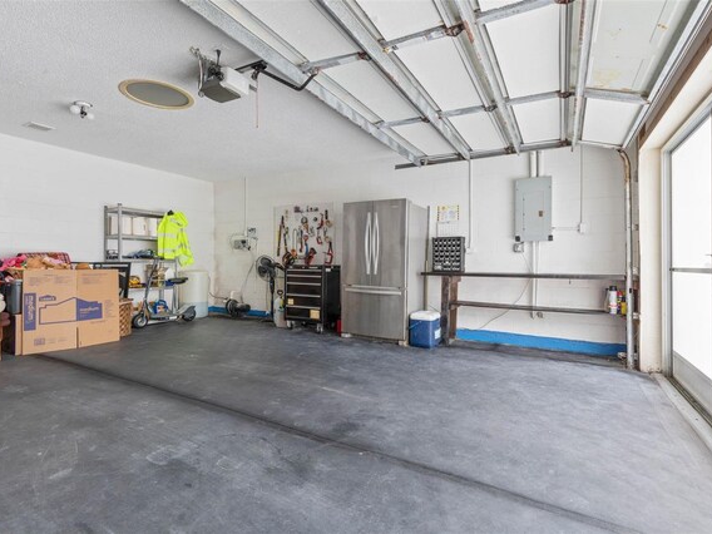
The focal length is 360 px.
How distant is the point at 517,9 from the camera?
6.67 ft

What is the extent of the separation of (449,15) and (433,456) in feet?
8.35

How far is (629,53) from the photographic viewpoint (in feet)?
7.66

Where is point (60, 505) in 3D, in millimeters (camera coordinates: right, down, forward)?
(-1320, 1068, 1597)

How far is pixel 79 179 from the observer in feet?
18.2

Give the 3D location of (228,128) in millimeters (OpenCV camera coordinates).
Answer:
(-1594, -1728, 4514)

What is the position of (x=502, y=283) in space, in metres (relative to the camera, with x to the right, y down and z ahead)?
(1.96, 0.23, 4.94)

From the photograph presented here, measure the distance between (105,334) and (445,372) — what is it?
438 centimetres

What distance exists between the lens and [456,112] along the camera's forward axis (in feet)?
11.5

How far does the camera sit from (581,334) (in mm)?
4517

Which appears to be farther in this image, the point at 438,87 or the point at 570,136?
the point at 570,136

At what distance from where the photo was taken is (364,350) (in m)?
4.58

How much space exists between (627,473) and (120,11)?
4.13 meters

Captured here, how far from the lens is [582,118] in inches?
137

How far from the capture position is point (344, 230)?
5.35 meters

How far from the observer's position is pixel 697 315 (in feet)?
10.1

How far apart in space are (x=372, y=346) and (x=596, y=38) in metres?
3.74

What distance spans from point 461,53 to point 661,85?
4.82 ft

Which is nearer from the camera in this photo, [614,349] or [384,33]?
[384,33]

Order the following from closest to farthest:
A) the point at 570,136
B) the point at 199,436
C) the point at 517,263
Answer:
1. the point at 199,436
2. the point at 570,136
3. the point at 517,263

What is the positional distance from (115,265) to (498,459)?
6.06 metres

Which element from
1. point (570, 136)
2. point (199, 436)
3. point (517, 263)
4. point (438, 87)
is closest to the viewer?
point (199, 436)

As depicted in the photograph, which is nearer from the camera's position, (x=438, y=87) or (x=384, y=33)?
(x=384, y=33)
